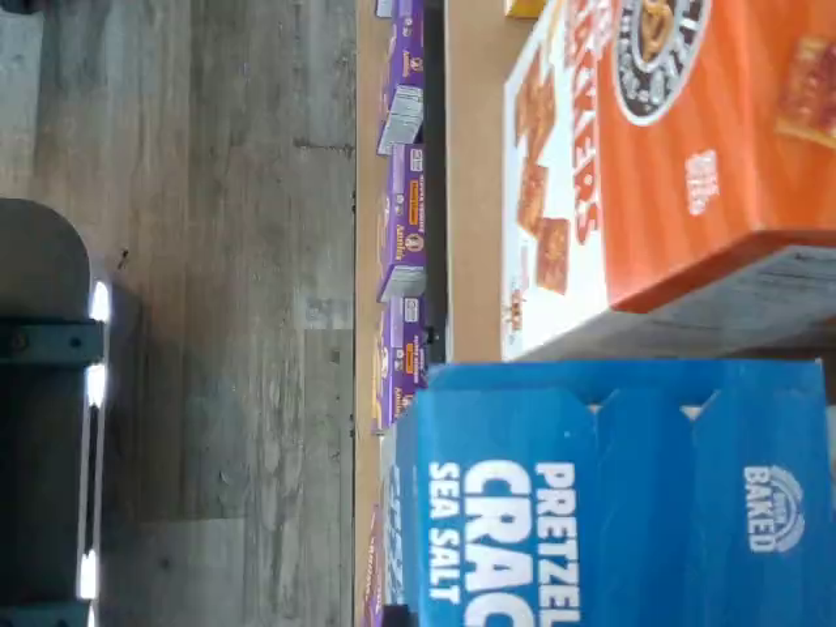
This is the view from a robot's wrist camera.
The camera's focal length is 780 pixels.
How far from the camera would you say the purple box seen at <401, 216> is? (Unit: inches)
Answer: 33in
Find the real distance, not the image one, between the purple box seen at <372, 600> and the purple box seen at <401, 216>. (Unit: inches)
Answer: 17in
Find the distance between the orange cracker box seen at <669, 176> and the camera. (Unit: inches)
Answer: 8in
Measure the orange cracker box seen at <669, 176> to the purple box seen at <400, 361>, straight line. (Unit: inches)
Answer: 25in
